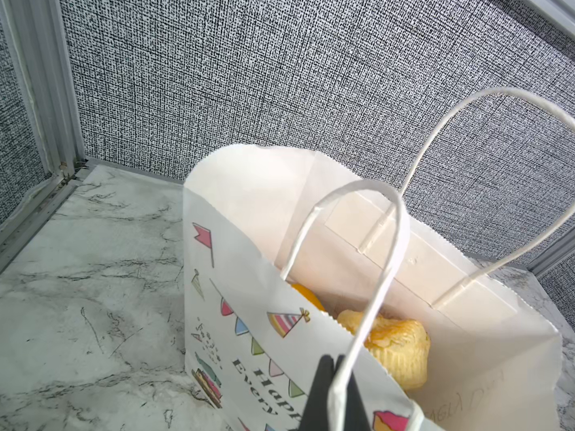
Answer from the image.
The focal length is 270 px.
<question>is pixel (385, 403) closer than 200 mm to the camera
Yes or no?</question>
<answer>Yes.</answer>
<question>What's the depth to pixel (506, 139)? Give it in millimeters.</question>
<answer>Somewhere near 496 mm.</answer>
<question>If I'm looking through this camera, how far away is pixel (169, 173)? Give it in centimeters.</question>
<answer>53.4 cm, roughly.</answer>
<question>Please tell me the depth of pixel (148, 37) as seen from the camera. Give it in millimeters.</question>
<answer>Looks like 401 mm.</answer>
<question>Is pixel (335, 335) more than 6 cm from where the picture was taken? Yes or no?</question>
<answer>Yes.</answer>
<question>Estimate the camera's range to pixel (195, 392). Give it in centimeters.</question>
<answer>Depth: 31.1 cm.</answer>
